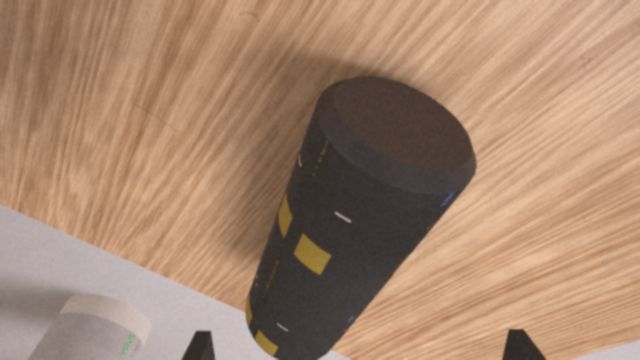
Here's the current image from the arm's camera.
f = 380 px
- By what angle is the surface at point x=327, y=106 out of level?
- about 82 degrees
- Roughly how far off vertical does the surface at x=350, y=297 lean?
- about 73 degrees
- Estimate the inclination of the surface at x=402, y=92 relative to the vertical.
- about 0 degrees
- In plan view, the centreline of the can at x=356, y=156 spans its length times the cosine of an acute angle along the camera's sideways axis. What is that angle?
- about 73 degrees
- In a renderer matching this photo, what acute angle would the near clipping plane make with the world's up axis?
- about 47 degrees
